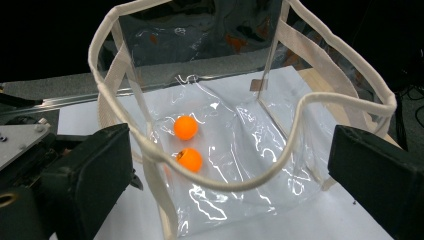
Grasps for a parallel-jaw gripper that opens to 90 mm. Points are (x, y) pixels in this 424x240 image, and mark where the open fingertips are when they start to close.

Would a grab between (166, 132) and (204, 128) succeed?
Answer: No

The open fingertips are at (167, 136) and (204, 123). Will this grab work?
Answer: No

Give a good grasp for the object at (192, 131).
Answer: [[188, 149], [197, 115]]

